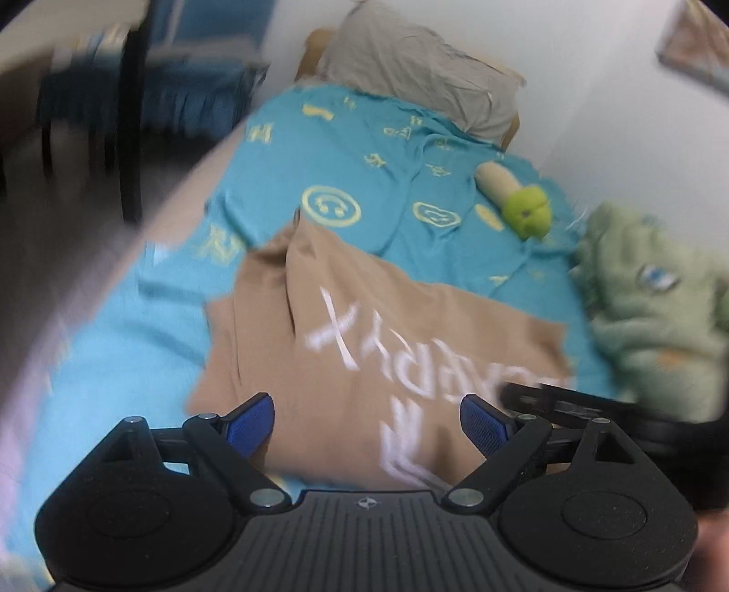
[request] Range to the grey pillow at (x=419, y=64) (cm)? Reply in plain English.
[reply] Close to 87.9cm.
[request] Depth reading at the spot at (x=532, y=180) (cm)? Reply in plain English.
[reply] 98.0cm or so.
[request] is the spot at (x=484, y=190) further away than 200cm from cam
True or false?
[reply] False
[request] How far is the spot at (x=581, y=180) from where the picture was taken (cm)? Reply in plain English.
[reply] It's roughly 108.5cm from the lens.
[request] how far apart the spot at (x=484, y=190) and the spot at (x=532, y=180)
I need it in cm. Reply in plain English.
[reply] Around 46.8cm.
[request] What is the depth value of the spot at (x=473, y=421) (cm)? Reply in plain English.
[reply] Its depth is about 12.1cm.
